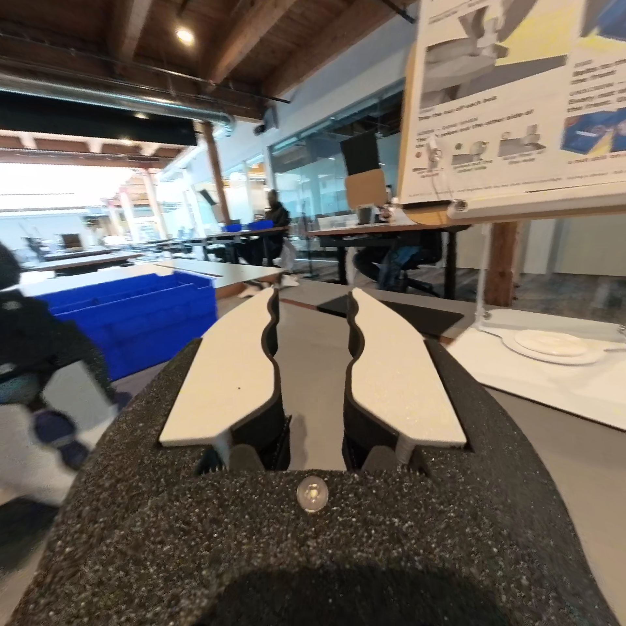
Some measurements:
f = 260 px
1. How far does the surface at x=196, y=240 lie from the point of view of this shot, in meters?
4.29 meters
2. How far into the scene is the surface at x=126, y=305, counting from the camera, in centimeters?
32 centimeters
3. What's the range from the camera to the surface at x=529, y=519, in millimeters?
48 millimeters
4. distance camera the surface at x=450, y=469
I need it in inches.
2 inches
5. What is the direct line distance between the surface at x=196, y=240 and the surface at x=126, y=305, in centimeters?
447 centimeters
